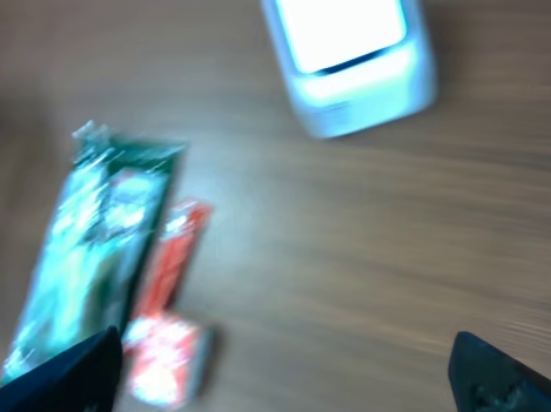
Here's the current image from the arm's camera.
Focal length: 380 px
gap fingertips the green packet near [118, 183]:
36.7 cm
